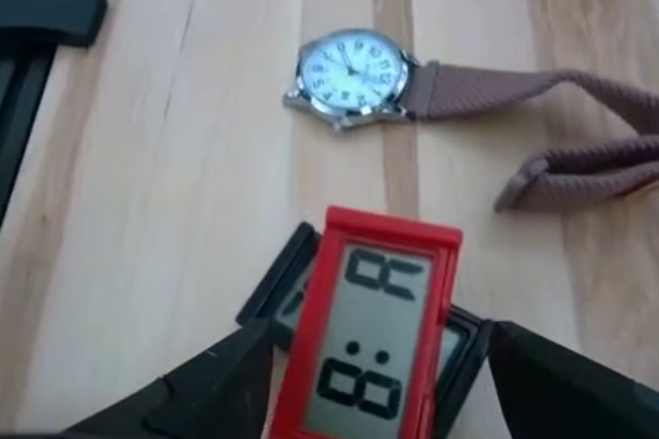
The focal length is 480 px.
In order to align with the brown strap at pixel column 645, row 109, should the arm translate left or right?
right
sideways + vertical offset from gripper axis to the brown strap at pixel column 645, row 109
right 80 mm and up 48 mm
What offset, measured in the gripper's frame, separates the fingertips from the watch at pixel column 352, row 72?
left 5 mm, up 58 mm and forward 84 mm
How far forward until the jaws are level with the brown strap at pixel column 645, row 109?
49 mm
